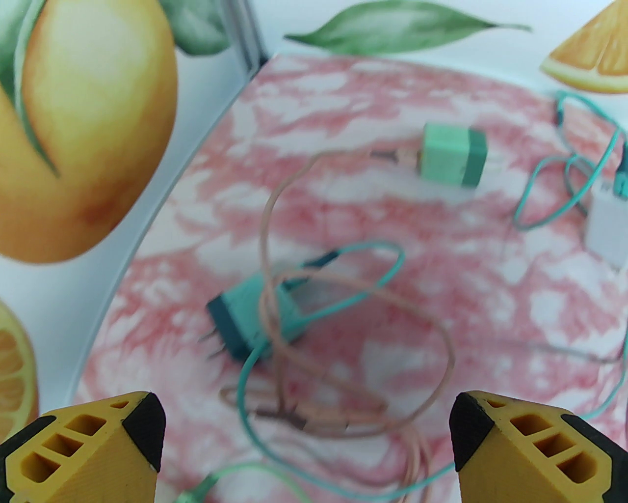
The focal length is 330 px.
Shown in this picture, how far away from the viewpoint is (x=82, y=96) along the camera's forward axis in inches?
8.20

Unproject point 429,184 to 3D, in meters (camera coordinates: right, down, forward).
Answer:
(0.092, -0.050, 0.229)

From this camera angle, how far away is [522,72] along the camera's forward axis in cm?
28.6

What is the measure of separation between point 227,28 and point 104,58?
0.650 feet

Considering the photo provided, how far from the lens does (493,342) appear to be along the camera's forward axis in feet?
0.547

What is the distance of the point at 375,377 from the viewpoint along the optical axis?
172 mm

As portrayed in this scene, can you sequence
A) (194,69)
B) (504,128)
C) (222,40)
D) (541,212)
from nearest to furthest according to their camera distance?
(541,212) < (504,128) < (194,69) < (222,40)

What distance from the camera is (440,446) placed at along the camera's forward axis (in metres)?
0.145

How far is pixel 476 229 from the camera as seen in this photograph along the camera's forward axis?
0.204 metres

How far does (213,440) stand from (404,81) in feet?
1.158

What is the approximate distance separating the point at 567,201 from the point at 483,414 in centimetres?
22.6

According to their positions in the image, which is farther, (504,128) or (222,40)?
(222,40)

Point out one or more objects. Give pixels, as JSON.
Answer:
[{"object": "pinkish cord", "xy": [447, 353]}, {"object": "green wire", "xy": [402, 258]}]

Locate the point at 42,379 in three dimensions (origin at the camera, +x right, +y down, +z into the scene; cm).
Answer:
(-24.7, 11.9, 21.4)

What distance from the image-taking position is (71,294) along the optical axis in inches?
9.74

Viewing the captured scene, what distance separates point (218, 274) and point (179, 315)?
0.040 m

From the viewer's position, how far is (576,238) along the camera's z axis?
18.3 centimetres

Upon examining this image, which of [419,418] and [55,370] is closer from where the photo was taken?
[419,418]
